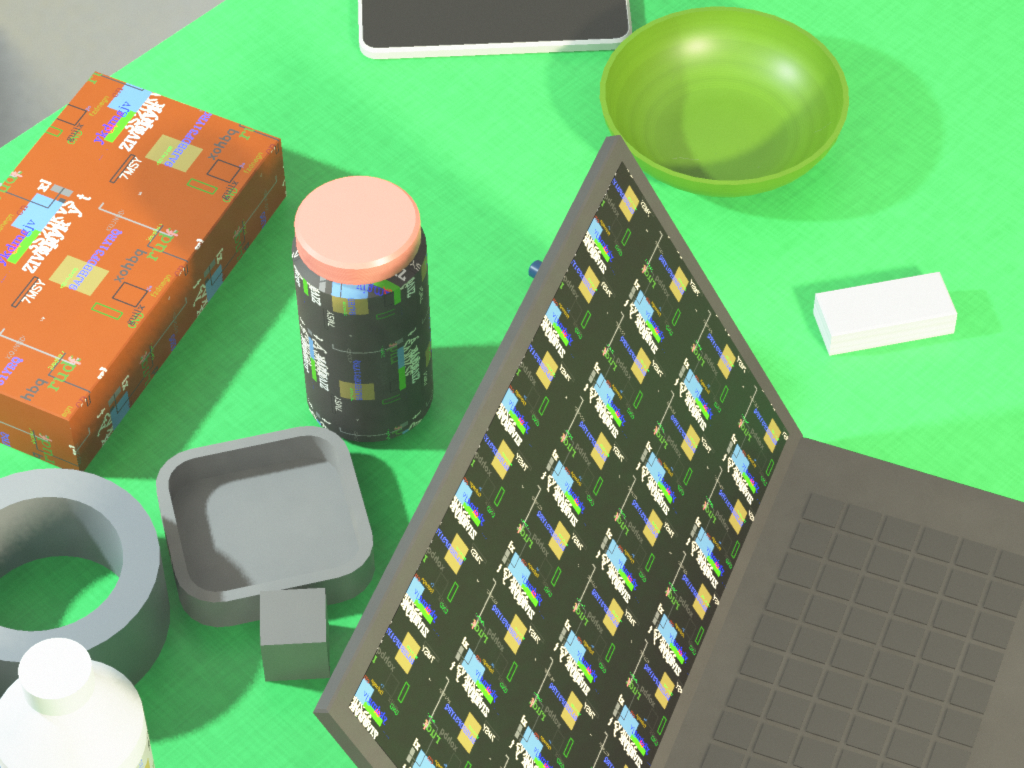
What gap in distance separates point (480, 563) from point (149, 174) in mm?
383

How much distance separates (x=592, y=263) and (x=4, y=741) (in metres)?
0.329

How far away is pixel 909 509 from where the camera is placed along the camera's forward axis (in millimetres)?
1382

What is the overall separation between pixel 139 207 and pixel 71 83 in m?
1.411

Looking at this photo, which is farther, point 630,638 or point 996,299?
point 996,299

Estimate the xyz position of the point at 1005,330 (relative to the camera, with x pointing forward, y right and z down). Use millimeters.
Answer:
(1467, 253, -27)

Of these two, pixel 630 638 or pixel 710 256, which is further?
pixel 710 256

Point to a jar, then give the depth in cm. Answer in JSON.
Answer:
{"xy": [363, 308], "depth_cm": 133.8}

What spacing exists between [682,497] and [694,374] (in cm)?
5.9

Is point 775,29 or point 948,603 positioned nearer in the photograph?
point 948,603

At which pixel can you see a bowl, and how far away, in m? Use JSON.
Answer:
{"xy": [724, 100], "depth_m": 1.566}

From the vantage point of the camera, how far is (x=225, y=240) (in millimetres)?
1475

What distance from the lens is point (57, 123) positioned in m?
1.502

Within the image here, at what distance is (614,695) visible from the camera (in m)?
1.263

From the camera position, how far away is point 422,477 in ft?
4.630

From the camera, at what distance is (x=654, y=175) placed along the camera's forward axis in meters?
1.498

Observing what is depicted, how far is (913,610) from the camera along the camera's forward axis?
134.4 centimetres

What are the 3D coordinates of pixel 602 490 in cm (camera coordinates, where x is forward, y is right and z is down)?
(126.7, 4.0, 4.7)

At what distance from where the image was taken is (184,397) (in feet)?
4.737
